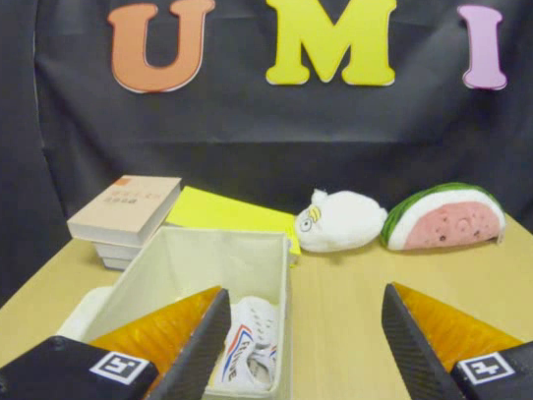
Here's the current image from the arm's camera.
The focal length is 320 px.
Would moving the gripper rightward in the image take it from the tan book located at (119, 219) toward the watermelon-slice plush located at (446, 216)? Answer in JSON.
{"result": "yes"}
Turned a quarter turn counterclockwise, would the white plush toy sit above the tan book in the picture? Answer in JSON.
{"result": "yes"}
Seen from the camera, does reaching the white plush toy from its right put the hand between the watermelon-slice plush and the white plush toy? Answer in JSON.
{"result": "yes"}
